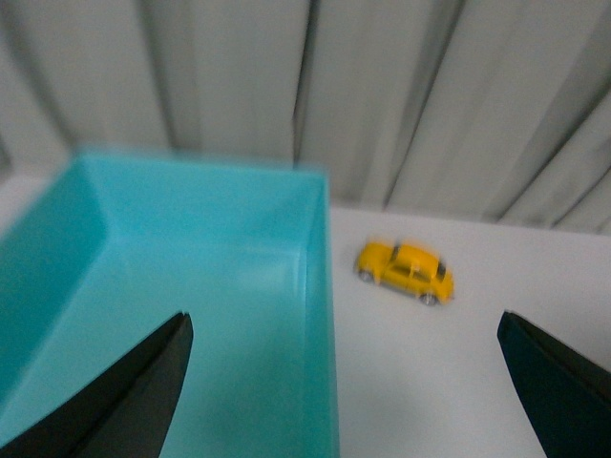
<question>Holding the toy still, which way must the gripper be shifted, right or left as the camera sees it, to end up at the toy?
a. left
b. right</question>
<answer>b.</answer>
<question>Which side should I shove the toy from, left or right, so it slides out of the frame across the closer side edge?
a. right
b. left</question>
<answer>b.</answer>
